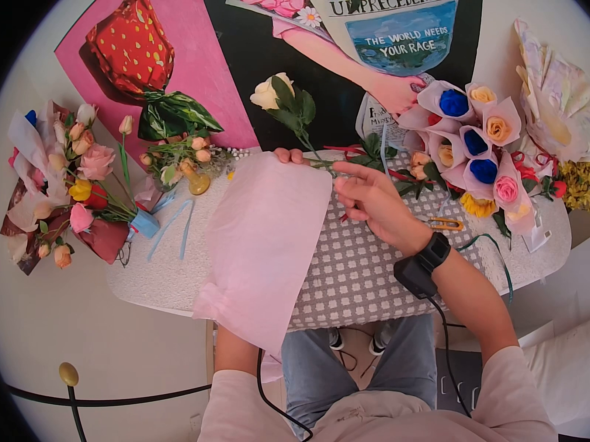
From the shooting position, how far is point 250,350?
0.923 feet

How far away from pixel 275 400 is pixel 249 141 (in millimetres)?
1161

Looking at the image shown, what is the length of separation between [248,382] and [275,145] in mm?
453

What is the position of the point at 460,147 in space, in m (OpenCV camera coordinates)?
(0.298, -0.141, 0.318)

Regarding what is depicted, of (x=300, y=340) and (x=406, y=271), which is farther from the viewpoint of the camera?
(x=300, y=340)

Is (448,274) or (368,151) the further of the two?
(368,151)

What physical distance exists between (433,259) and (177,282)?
1.531ft

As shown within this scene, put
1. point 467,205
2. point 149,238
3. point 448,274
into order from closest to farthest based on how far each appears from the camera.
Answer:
point 448,274, point 467,205, point 149,238

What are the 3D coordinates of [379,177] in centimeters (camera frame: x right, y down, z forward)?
(12.0, -6.5, 30.9)

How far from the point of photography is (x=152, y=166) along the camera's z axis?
480 millimetres

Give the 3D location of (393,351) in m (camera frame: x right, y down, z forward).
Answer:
(0.271, 0.371, 0.520)

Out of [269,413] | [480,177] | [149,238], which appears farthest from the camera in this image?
[149,238]

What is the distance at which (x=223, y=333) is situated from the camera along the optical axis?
11.77 inches

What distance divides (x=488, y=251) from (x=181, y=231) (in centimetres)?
63.6

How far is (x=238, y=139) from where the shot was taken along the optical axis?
20.80 inches

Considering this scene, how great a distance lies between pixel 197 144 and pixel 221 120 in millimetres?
77

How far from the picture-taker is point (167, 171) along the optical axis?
0.453m

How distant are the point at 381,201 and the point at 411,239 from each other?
0.069 m

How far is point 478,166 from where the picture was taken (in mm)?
307

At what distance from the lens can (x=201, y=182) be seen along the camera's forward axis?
504mm

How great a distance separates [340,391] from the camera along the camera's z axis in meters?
0.489

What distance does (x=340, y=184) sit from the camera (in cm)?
31.4

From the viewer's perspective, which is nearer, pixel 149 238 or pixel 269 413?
pixel 269 413
